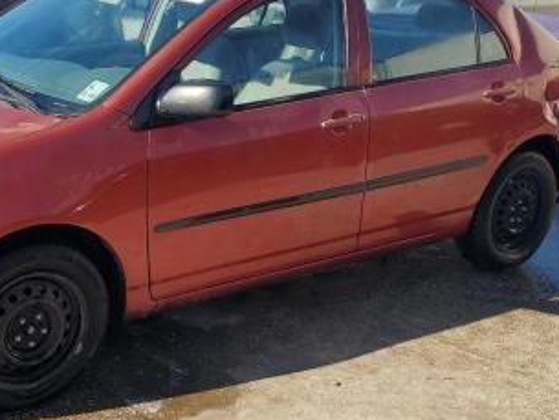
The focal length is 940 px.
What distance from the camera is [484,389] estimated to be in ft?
13.0

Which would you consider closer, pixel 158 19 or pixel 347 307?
pixel 158 19

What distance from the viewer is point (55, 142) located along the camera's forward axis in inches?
128

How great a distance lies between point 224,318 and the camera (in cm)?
436

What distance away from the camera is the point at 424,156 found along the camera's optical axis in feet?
14.6

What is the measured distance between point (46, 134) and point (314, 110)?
122 centimetres

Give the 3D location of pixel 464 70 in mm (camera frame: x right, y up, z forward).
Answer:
(879, 669, 4648)

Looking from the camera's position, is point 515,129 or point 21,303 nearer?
point 21,303

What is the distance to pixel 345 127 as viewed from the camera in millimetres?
4072

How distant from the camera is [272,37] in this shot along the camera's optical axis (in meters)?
3.97

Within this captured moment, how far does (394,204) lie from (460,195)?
1.58 ft

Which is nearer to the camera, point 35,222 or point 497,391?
point 35,222

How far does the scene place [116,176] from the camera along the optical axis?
3.36 m

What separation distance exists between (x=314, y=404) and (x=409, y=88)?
1.53 m

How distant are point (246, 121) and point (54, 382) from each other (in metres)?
1.26

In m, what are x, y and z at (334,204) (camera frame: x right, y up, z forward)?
(0.23, 0.02, 4.13)

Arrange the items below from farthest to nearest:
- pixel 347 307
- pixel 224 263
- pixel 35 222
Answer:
pixel 347 307
pixel 224 263
pixel 35 222

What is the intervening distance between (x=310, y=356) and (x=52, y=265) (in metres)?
1.33

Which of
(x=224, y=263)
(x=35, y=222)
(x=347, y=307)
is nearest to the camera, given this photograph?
(x=35, y=222)

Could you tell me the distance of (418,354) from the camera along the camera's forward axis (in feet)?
13.8

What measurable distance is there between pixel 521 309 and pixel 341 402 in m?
1.47

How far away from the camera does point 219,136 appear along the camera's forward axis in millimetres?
3653

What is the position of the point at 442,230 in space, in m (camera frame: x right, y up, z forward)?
(0.79, -0.10, 4.76)
